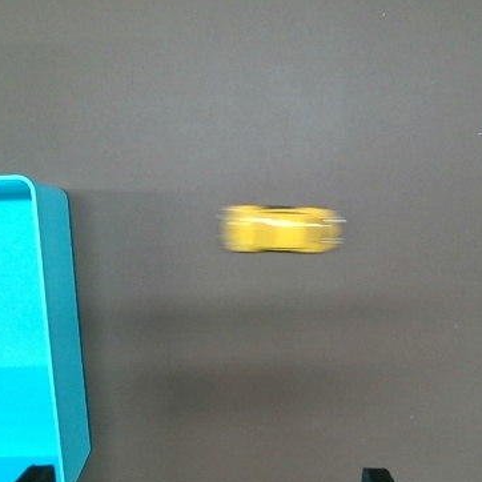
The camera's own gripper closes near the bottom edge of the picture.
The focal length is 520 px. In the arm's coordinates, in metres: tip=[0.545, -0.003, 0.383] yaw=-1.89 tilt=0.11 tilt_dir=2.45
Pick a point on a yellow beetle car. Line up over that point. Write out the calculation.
Yellow beetle car: pixel (297, 229)
Spot straight below the gripper: (248, 272)
Gap right in the picture ≈ 0.051 m
Gap up in the picture ≈ 0.044 m
Picture right, in the arm's axes = (cos(yaw), sin(yaw)) = (cos(-1.89), sin(-1.89)) = (-0.314, -0.949)
Picture up, in the arm's axes = (-sin(yaw), cos(yaw)) = (0.949, -0.314)
Move = gap right * picture right + gap up * picture up = 0.051 * (-0.314, -0.949) + 0.044 * (0.949, -0.314) = (0.026, -0.062) m
New position = tip + move = (0.545, -0.003) + (0.026, -0.062) = (0.571, -0.065) m
Distance to move = sqrt(0.026^2 + (-0.062)^2) = 0.067 m
Lined up before moving (within 0.02 m)? 0.067 >= 0.02, so no
